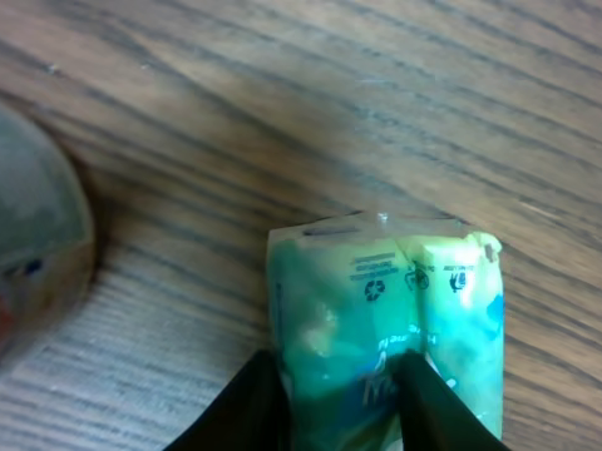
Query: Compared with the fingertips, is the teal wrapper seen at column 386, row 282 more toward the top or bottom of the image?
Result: Top.
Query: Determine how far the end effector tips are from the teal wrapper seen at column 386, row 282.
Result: 0.027 metres.
